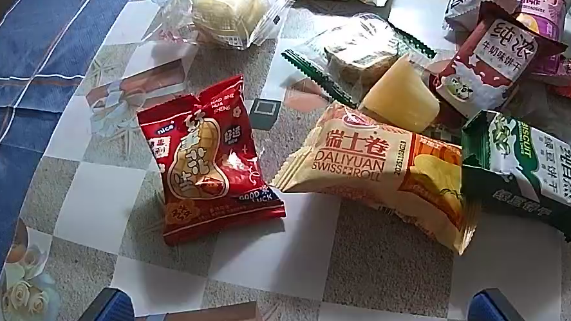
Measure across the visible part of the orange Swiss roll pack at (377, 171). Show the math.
True size ≈ 9.7 cm
Edges: (302, 145), (476, 206)
Apparent size = sqrt((476 - 302)^2 + (206 - 145)^2) = 184 px
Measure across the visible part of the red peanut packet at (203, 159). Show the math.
True size ≈ 8.3 cm
Edges: (183, 95), (225, 226)
Apparent size = sqrt((225 - 183)^2 + (226 - 95)^2) = 138 px
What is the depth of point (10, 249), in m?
0.25
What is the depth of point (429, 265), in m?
0.20
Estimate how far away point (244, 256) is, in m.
0.22
